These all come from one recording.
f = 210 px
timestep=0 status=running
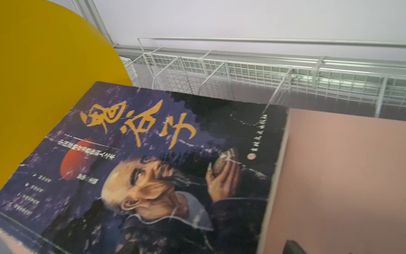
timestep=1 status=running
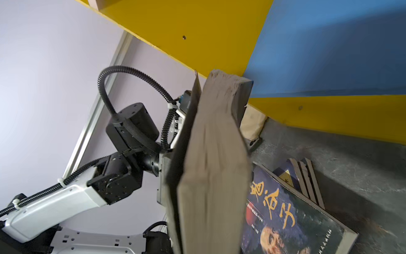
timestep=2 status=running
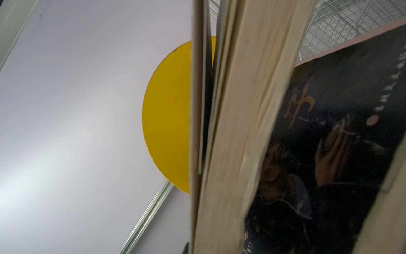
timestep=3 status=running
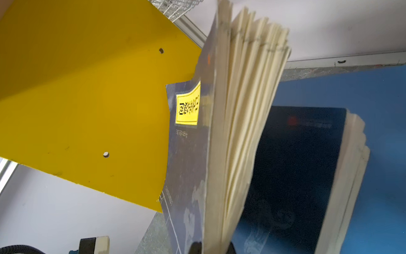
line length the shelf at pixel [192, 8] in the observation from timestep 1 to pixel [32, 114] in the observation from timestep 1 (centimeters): 60.3
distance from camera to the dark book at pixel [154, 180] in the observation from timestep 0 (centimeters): 13.1
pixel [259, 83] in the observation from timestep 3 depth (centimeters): 8.7
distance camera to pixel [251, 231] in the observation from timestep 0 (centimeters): 10.0
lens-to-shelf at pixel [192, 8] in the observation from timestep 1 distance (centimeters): 35.5
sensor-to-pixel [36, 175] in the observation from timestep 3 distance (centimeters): 53.6
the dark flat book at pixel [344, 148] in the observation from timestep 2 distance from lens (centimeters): 8.6
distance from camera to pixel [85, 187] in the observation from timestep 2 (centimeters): 65.0
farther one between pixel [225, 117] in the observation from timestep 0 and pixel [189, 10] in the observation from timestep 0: pixel [189, 10] in the observation from timestep 0
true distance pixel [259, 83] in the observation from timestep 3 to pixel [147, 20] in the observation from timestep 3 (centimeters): 20.5
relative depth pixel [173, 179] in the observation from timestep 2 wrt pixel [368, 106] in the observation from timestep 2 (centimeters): 18.4
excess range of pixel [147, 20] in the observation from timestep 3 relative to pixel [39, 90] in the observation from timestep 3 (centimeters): 4.7
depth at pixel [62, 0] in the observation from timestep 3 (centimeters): 20.5
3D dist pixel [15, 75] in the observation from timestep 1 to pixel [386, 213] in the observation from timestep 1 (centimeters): 88.8
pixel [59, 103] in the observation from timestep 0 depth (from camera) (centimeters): 22.7
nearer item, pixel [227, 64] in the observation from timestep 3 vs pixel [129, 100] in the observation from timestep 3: pixel [227, 64] in the observation from timestep 3
